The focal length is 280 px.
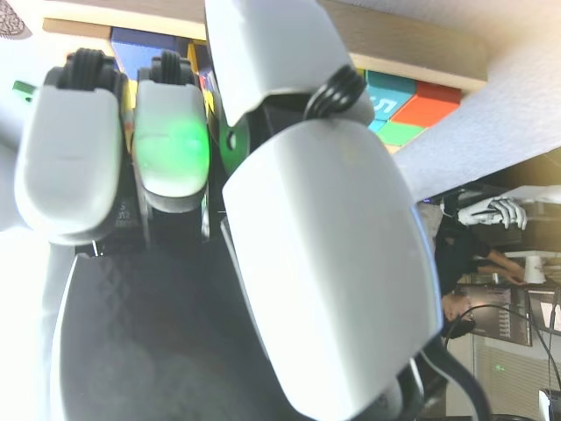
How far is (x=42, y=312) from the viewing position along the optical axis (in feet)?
1.266

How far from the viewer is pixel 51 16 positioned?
0.410 ft

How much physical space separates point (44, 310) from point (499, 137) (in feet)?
2.034

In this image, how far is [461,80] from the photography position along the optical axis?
0.157 metres

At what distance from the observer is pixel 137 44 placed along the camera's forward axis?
0.134 metres

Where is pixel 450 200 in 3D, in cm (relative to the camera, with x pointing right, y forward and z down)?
(75.8, 123.3, -11.4)

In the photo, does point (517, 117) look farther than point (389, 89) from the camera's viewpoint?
Yes

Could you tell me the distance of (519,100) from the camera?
21.7 cm

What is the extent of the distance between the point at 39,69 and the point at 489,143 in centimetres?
42.9

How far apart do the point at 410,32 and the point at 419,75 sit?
2.4cm

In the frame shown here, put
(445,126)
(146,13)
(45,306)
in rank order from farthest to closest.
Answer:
(45,306) → (445,126) → (146,13)

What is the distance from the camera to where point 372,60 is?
0.489 feet

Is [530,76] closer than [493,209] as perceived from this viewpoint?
Yes

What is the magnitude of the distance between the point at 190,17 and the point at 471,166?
1.215ft

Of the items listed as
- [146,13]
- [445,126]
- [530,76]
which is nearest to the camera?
[146,13]

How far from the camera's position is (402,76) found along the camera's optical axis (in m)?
0.161

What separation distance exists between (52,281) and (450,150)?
0.575 metres

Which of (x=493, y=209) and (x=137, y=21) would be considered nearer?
(x=137, y=21)

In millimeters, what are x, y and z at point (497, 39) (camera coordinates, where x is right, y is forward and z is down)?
(131, 160, -113)

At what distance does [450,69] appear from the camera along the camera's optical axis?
154 mm

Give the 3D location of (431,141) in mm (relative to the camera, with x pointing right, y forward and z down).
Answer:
(163, 300, -92)

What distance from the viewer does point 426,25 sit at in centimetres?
15.2

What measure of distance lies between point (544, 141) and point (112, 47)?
0.392 metres
